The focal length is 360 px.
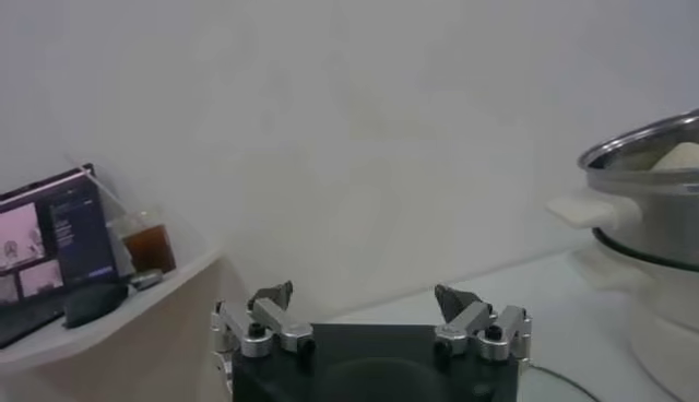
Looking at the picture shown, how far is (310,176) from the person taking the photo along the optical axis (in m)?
0.659

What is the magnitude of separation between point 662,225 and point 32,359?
0.641 m

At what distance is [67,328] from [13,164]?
455mm

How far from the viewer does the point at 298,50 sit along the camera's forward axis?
0.623 metres

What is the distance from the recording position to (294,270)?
2.281ft

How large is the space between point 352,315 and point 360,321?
0.046 metres

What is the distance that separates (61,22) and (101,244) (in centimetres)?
41.9

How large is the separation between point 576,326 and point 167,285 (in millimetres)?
578

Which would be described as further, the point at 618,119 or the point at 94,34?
the point at 94,34

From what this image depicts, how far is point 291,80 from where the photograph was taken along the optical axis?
24.93 inches

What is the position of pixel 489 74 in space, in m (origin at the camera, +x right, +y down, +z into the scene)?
(0.235, -0.221, 0.601)

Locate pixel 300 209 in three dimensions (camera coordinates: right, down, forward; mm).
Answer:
(-91, 4, 672)

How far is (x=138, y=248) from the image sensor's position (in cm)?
63.2

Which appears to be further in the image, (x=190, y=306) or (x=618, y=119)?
(x=190, y=306)

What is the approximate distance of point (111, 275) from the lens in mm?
701

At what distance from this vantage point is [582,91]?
594 millimetres

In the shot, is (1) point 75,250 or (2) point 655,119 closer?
(2) point 655,119

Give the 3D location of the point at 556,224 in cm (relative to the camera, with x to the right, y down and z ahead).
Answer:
(36.3, 3.1, 62.8)

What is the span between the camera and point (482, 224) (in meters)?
0.642

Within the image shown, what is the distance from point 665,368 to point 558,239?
0.358 m

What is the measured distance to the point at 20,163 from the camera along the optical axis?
28.42 inches
